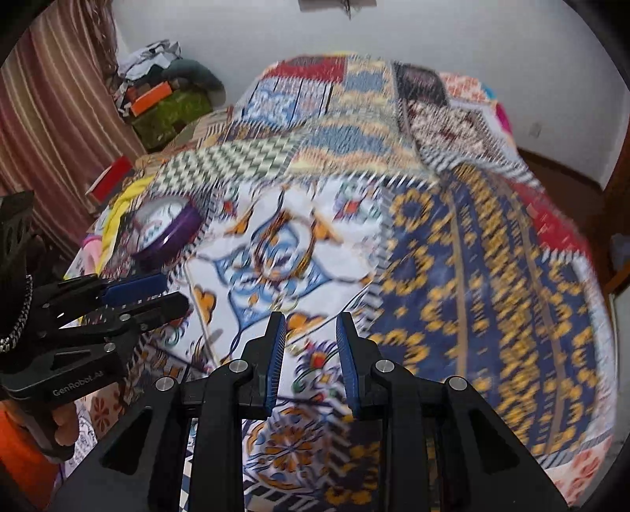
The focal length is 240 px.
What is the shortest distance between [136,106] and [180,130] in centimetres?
44.9

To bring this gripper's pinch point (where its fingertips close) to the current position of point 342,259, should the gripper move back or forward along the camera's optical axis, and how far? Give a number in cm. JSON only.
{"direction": "forward", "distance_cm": 7.7}

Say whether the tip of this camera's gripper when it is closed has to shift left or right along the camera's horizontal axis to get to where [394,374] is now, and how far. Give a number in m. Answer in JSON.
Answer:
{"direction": "right", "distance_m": 0.028}

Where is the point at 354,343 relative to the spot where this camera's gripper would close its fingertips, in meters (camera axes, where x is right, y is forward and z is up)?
(0.018, -0.038, 0.004)

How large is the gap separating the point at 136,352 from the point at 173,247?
0.125m

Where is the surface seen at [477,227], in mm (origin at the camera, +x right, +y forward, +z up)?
(128, 149, 25)

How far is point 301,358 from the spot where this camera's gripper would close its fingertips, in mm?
51

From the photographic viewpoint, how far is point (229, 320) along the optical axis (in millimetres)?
194

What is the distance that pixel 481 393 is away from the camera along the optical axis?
77 mm

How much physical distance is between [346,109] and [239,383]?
0.567 m

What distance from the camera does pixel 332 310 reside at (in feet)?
0.612

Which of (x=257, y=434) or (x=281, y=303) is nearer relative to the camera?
(x=257, y=434)

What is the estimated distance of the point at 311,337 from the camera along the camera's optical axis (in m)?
0.175

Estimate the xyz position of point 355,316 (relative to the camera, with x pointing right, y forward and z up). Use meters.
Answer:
(0.036, 0.172, -0.040)

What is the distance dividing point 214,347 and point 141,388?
85 millimetres

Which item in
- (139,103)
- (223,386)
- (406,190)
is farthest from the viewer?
(139,103)

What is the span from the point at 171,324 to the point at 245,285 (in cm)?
8.3

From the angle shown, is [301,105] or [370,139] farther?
[301,105]

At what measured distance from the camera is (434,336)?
0.388ft

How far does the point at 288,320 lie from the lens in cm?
18.6

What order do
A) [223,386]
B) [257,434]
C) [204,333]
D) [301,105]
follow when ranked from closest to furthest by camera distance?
[223,386], [257,434], [204,333], [301,105]

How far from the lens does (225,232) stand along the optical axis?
252 mm

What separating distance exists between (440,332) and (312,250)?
0.427 ft

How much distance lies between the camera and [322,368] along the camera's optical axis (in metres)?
0.151

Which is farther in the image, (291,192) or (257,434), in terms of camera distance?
(291,192)

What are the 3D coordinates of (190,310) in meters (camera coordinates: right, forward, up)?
(-0.108, 0.205, -0.046)

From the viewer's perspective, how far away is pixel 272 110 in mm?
513
